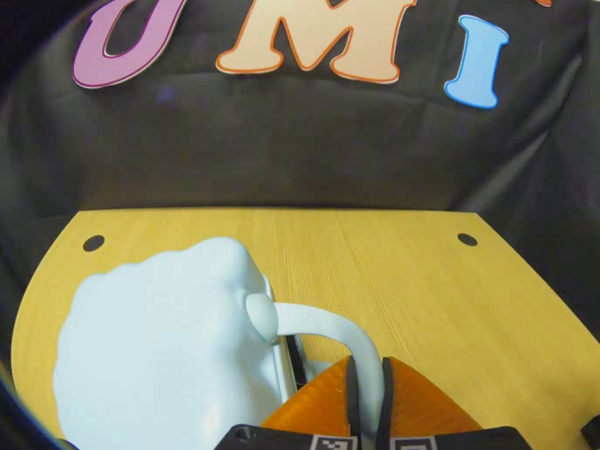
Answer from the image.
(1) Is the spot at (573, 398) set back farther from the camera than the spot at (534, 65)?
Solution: Nope.
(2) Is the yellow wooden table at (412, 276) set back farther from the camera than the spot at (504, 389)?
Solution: Yep.
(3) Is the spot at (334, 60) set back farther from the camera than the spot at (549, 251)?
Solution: Nope.
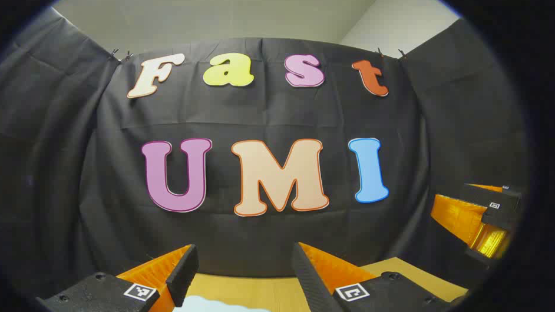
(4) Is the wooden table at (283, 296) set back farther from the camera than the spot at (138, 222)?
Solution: Nope.
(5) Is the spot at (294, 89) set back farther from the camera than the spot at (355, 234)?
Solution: Yep.
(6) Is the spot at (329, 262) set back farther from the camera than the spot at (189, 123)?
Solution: Nope.
